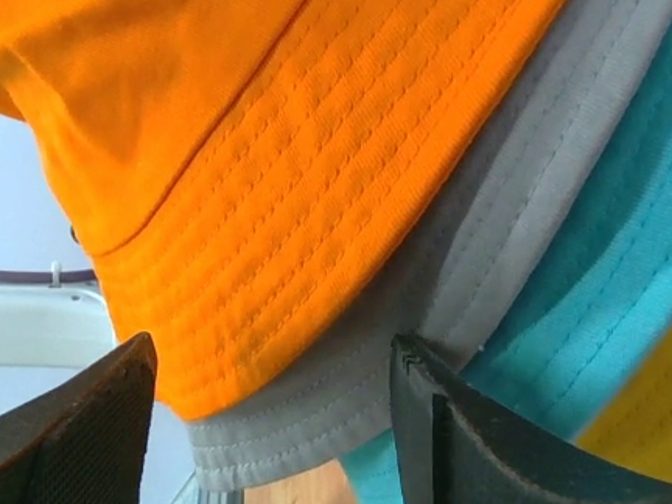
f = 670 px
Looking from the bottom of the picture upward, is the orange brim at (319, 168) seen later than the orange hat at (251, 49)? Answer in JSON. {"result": "no"}
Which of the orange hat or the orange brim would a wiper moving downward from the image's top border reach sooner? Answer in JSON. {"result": "the orange hat"}
